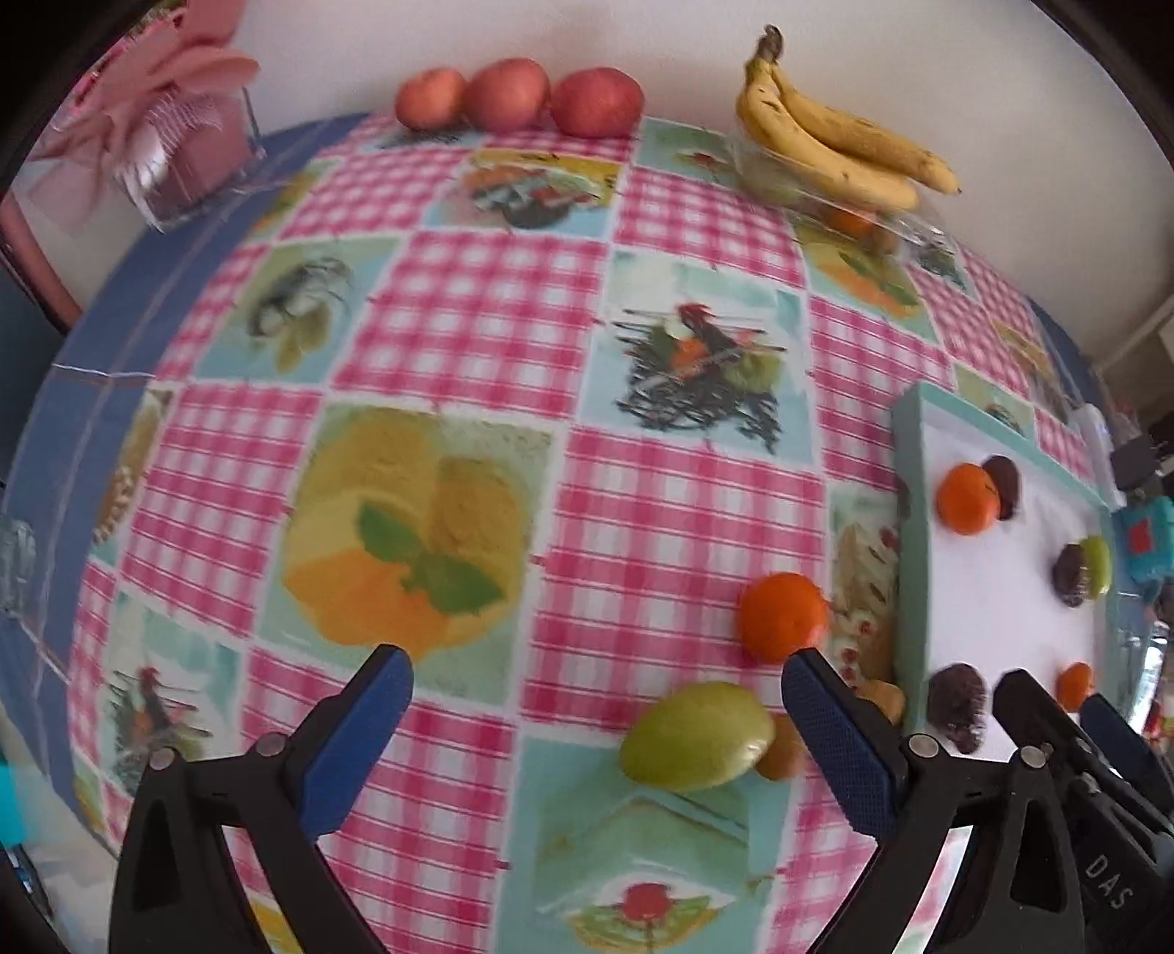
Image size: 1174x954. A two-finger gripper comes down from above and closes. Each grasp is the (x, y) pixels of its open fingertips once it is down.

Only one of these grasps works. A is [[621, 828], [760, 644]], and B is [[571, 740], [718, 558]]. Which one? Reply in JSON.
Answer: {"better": "A", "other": "slips"}

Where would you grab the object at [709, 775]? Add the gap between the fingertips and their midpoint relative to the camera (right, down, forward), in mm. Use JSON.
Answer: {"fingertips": [[660, 658], [704, 795]], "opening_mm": 57, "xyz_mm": [32, 76, 147]}

